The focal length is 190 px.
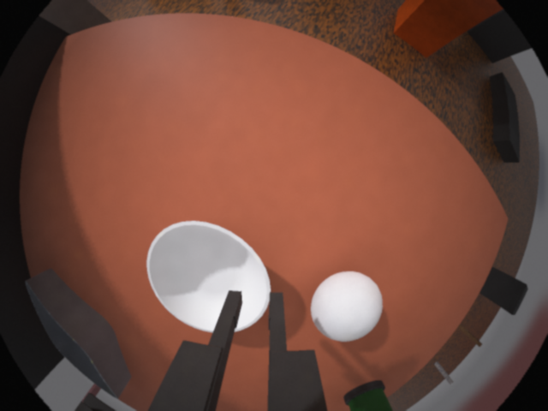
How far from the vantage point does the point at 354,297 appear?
12.2cm

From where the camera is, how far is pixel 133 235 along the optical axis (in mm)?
169

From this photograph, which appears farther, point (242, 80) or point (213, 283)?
point (213, 283)

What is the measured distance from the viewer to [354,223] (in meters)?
0.17

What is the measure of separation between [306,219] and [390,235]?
0.10m

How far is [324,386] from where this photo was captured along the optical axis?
0.21 meters

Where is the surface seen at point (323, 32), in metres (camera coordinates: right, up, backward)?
(0.262, 0.923, -0.674)

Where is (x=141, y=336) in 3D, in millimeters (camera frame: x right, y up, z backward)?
(-210, -208, -193)

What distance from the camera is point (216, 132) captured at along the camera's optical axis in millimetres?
155

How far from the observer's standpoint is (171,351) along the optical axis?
19.6 cm

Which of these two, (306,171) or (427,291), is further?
(427,291)

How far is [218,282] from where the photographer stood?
0.564 ft

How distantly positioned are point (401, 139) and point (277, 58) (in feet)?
0.49

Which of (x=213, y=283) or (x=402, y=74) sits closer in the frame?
(x=213, y=283)

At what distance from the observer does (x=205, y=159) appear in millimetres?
159

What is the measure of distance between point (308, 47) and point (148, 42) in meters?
0.20

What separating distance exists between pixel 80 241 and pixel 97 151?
0.14 meters
